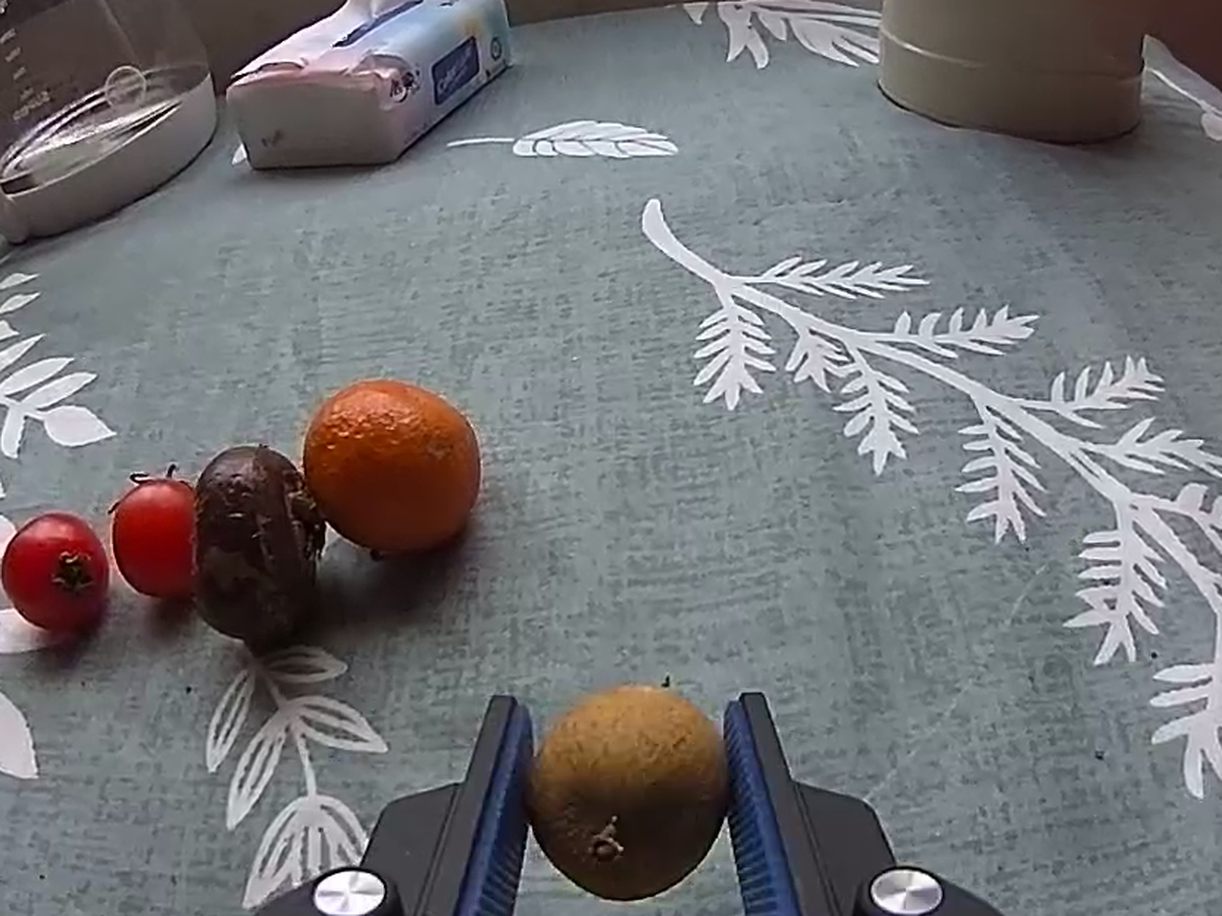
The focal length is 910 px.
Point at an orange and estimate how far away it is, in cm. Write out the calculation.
Pixel: (386, 453)
Opposite edges: (302, 466), (480, 466)
Size in pixels = 480 − 302 = 178 px
Physical size ≈ 3.8 cm
Depth = focal length × physical size ÷ size in pixels = 910 × 3.8 ÷ 178 = 19.4 cm
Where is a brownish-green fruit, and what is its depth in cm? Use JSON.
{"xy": [631, 771], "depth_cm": 10.6}
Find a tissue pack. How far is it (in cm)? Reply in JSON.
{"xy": [361, 81], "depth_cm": 35.2}
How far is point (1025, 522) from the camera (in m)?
0.181
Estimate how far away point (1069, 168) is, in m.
0.299
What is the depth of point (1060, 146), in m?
0.321
